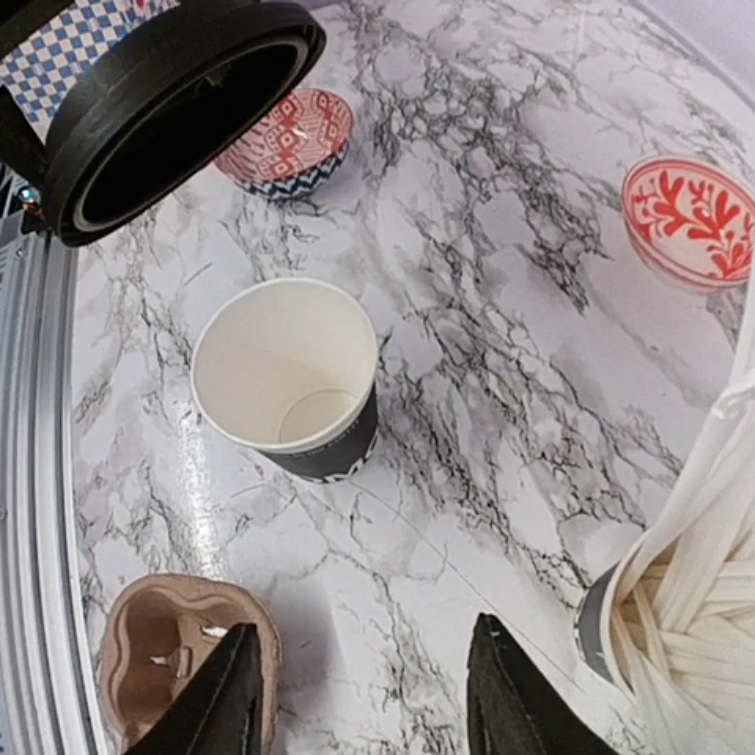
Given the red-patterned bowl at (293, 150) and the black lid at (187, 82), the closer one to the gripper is the black lid.
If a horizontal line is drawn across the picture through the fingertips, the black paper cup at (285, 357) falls above it.
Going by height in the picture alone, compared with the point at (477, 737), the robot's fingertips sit higher.
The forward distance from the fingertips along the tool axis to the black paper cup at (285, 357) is 207 mm.
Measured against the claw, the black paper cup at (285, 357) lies left.
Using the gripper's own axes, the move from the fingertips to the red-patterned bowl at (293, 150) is 57 mm to the left, 68 mm up and 433 mm forward.
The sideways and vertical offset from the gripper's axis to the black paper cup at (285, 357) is 40 mm to the left and 33 mm down.
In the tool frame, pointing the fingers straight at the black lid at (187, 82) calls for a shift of 32 mm to the left and 98 mm up.
